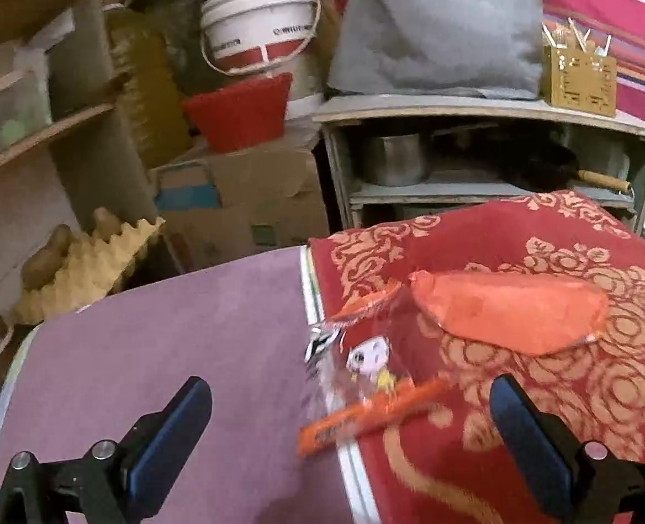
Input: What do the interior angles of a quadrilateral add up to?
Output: 360 degrees.
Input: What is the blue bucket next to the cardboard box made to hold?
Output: The bucket by the cardboard box isn't blue; there is a red container and a white bucket there.
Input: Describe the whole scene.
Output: Two gripper fingers reach over a surface covered with purple and red patterned cloth, where a clear package with a cartoon character and an orange packet lie. Behind it are a cardboard box with a red container and a white bucket, and a shelf holding a metal pot and a dark pan. On the left, a few round brownish items sit by a yellowish egg tray.
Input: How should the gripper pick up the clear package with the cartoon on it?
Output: Pinch it gently and lift slowly.
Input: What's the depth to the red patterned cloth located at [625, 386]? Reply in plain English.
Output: That's 13.4 centimetres.
